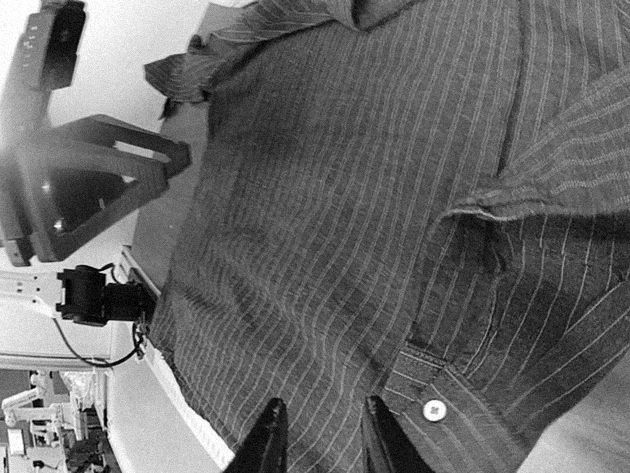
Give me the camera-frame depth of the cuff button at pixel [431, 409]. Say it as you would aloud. sixteen centimetres
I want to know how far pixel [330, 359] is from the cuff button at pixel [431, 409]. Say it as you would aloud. eight centimetres
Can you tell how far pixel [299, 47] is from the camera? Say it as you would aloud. thirty-one centimetres
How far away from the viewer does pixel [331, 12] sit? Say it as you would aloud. twenty-six centimetres
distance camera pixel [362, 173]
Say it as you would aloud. twenty-three centimetres
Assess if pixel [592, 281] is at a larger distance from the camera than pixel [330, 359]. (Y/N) N
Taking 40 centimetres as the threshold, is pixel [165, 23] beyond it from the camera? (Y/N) Y
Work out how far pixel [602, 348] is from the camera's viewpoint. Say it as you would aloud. eleven centimetres
